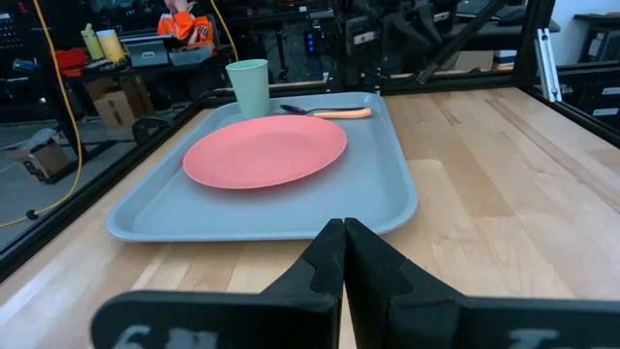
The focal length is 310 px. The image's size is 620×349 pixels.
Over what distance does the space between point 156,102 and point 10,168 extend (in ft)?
4.368

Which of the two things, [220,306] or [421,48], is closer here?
[220,306]

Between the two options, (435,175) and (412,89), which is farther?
(412,89)

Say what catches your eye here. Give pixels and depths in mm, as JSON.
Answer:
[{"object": "orange-tan handle", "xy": [345, 114], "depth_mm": 592}]

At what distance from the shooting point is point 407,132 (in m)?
0.530

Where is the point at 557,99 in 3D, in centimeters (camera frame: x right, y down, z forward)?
(45.1, -14.4, 57.2)

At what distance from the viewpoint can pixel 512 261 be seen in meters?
0.275

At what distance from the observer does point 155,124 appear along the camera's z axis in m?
0.613

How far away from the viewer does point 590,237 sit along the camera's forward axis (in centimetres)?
29.0

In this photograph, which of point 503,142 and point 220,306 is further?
point 503,142

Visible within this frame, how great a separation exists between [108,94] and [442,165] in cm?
344.1

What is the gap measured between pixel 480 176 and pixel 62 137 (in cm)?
346.4

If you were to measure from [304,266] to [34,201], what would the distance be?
2.846 metres

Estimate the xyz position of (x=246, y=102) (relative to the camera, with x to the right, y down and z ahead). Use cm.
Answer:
(-13.1, -14.9, 62.2)

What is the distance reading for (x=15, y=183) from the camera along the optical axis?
2421 millimetres

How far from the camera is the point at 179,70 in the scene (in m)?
1.748

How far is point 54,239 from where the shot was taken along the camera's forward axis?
37.1cm

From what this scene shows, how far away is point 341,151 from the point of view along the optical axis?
437mm
